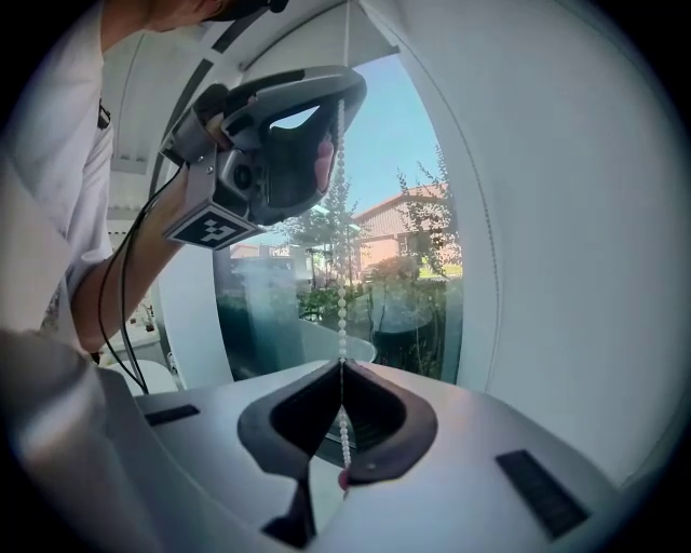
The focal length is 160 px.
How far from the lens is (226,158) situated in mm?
78

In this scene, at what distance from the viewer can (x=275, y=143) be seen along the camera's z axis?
0.10 meters

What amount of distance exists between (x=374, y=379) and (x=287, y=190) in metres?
0.14

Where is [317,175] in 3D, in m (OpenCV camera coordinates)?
(-0.020, -0.078, 0.110)

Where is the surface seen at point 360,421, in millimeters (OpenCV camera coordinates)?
(9, 87, 79)

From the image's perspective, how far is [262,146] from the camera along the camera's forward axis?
0.320 feet

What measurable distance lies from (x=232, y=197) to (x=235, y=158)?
28 millimetres

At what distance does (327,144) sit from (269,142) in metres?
0.05

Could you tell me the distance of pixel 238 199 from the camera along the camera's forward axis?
0.306ft

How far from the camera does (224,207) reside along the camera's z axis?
86mm

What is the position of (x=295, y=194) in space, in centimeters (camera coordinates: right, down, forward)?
(-3.9, -6.5, 11.5)

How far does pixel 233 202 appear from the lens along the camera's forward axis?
0.303 feet

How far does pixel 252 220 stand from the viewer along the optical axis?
117mm

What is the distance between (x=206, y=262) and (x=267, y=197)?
1.970ft

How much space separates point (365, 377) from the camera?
80 millimetres

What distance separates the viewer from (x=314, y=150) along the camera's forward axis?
102mm

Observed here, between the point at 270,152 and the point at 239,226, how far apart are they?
0.06 meters
